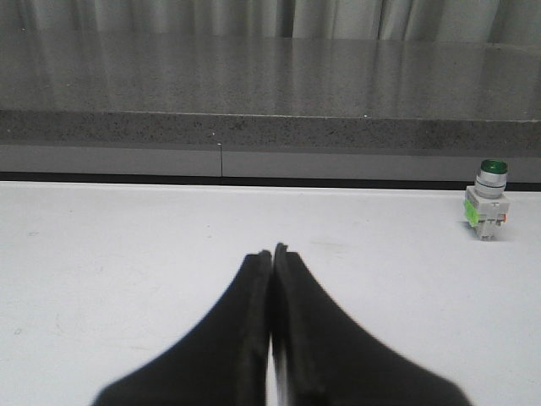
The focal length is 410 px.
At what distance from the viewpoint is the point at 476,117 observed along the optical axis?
1.619 ft

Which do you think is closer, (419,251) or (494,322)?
(494,322)

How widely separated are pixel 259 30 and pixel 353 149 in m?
0.652

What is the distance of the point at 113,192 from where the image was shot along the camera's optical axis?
51.7 centimetres

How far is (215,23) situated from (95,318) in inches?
34.39

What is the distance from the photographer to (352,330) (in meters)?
0.078

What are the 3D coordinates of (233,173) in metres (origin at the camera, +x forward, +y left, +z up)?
(0.543, 0.049, 0.014)

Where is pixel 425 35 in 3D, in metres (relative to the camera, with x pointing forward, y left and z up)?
(1.067, -0.394, 0.381)

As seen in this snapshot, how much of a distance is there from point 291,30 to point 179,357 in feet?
3.484

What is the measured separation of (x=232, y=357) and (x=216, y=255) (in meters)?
0.348

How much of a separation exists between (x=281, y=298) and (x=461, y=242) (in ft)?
1.277

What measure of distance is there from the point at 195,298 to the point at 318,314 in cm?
29.0

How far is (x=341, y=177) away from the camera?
54.5 cm

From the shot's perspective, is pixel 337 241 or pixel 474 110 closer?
pixel 337 241

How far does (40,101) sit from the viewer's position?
51.7 cm

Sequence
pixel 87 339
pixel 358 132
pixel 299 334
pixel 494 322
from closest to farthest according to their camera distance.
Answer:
pixel 299 334 → pixel 87 339 → pixel 494 322 → pixel 358 132

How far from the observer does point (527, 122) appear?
1.600 ft

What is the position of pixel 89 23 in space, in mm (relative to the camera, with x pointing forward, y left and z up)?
(1067, 464, 410)

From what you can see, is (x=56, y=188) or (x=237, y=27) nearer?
(x=56, y=188)

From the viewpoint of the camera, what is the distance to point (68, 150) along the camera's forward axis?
1.714 feet

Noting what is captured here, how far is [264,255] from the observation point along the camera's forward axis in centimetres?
12.5

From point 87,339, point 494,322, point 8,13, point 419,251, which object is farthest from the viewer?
point 8,13

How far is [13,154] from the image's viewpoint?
20.69 inches
